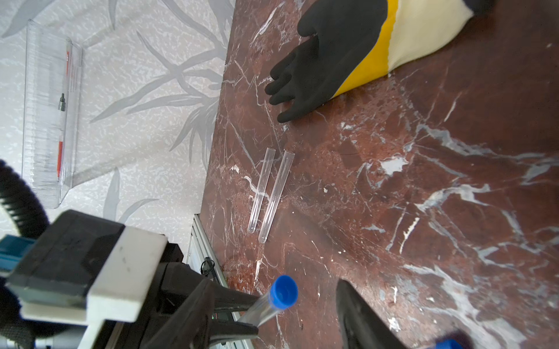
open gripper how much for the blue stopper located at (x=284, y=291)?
Somewhere near 16mm.
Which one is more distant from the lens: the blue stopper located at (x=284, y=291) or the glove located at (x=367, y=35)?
The glove is further.
